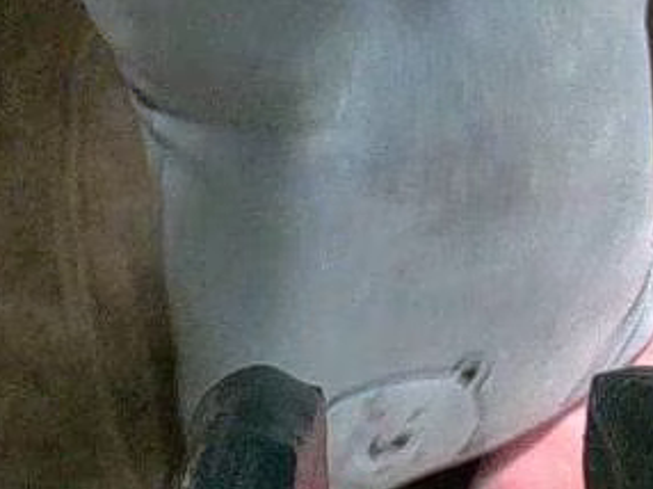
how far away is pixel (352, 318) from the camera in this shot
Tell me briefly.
Around 34 cm.

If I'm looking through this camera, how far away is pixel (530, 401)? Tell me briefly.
About 38 cm from the camera.

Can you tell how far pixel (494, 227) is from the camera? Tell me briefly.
Around 34 cm.

